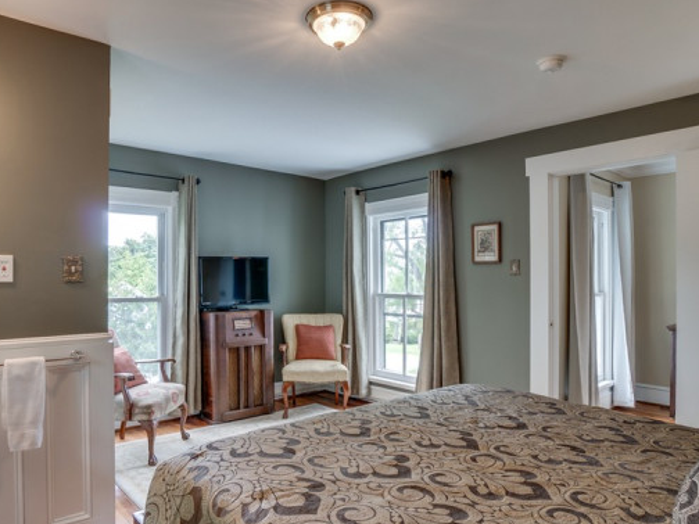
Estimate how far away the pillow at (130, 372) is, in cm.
376.6
